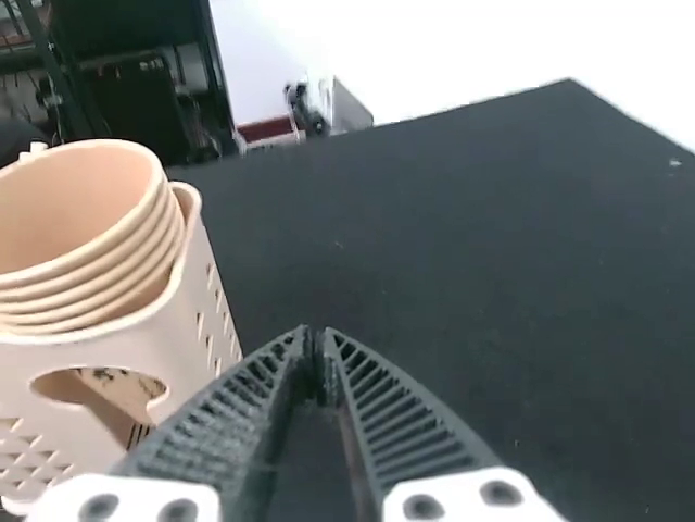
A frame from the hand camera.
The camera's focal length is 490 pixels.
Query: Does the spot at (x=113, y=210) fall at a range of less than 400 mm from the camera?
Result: yes
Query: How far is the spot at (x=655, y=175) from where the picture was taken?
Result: 449 mm
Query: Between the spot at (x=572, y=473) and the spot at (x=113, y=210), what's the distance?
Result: 269 mm
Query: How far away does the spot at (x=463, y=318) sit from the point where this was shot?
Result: 348 mm
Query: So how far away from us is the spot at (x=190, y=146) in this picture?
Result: 1548 mm
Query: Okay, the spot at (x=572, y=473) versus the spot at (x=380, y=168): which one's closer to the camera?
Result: the spot at (x=572, y=473)
